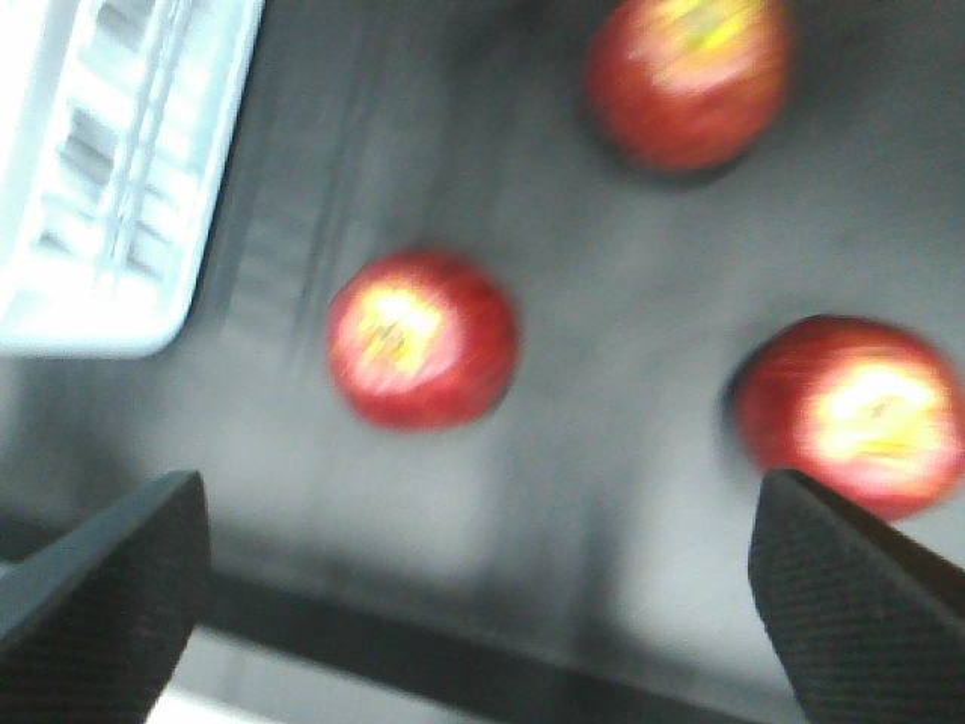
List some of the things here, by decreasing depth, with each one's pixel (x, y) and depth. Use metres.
red apple: [677, 85]; 0.259 m
red apple: [419, 340]; 0.251 m
red apple: [870, 411]; 0.232 m

